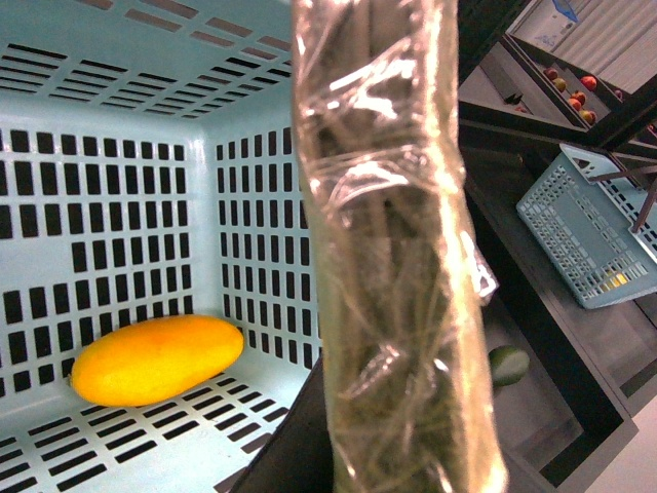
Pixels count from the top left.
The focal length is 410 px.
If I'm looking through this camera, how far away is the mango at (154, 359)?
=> 29.0 centimeters
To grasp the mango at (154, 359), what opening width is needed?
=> 5.9 centimeters
